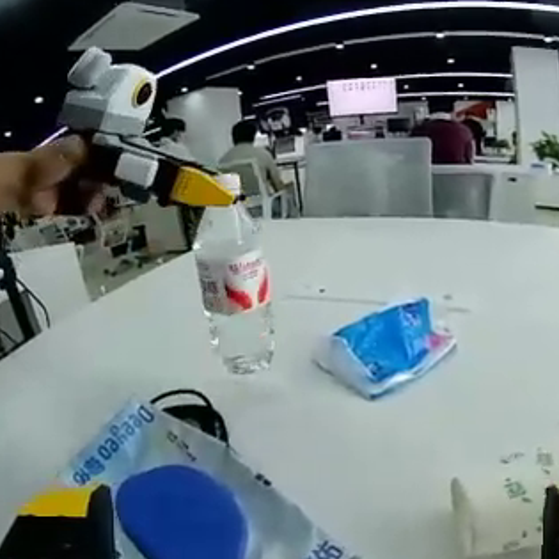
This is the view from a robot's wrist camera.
As the image shows it, is the paper cup left or right of the blue tissue pack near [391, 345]?
[A] left
[B] right
Answer: B
How do I get the blue tissue pack near [391, 345] to the location of the bottle near [235, 277]? Answer in camera directions: left/right, up/down, forward/back.
[A] left 5.8 inches / down 2.4 inches / back 3.8 inches
[B] left 5.8 inches / up 2.4 inches / back 3.8 inches
[C] right 5.8 inches / up 2.4 inches / back 3.8 inches
[D] right 5.8 inches / down 2.4 inches / back 3.8 inches
Answer: B
Against the paper cup, is the blue tissue pack down or up in the picture?
[A] down
[B] up
Answer: B
In camera depth, does carrying the bottle to the paper cup take it farther from the lens or closer to the lens?
[A] farther
[B] closer
Answer: B
